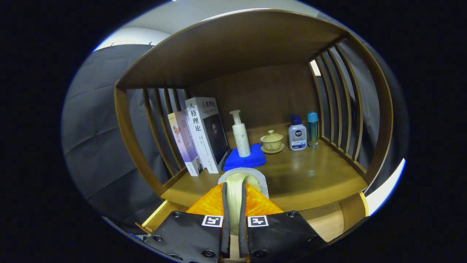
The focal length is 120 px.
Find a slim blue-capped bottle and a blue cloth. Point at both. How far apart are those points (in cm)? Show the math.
Slim blue-capped bottle: at (312, 117), depth: about 33.1 cm
Blue cloth: at (253, 161), depth: about 35.6 cm
Gap across the image: about 25.0 cm
Depth gap = 35.6 - 33.1 = 2.5 cm
Total distance = sqrt(gap across the image^2 + depth gap^2) = sqrt(25.0^2 + 2.5^2) = 25.1 cm
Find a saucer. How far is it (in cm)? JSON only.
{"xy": [282, 145], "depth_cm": 41.9}
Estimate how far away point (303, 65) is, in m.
0.34
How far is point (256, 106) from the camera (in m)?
0.45
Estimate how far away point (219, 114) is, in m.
0.48
